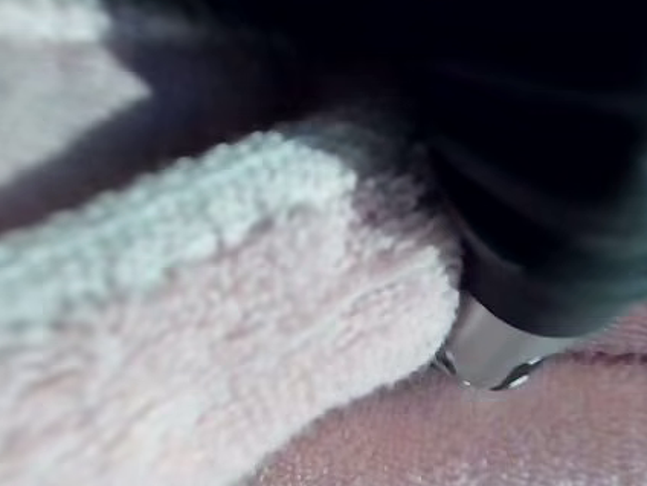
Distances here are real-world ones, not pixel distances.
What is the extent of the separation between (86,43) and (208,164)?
21mm

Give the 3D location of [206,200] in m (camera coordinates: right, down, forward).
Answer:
(-0.016, -0.005, 0.063)

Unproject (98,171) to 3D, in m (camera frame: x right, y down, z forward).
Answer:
(-0.029, -0.009, 0.063)

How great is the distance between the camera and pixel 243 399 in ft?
0.248

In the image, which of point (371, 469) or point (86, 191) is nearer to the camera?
point (86, 191)

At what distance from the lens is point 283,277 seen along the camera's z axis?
69mm

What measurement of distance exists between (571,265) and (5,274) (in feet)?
0.245

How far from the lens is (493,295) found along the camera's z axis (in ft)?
0.225

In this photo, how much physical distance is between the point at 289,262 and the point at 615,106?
1.81 inches

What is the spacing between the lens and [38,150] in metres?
0.060

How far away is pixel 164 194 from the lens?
63mm

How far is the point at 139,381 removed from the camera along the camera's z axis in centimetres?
6.4

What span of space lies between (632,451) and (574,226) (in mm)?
52

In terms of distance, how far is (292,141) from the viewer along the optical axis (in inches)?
2.65

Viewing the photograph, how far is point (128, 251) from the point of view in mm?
60

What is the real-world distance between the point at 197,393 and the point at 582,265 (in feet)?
0.200

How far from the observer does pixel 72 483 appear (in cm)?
6.4

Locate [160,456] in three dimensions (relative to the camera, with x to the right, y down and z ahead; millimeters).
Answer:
(-25, 33, 72)

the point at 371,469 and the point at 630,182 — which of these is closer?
the point at 630,182

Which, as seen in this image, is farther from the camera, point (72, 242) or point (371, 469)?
point (371, 469)
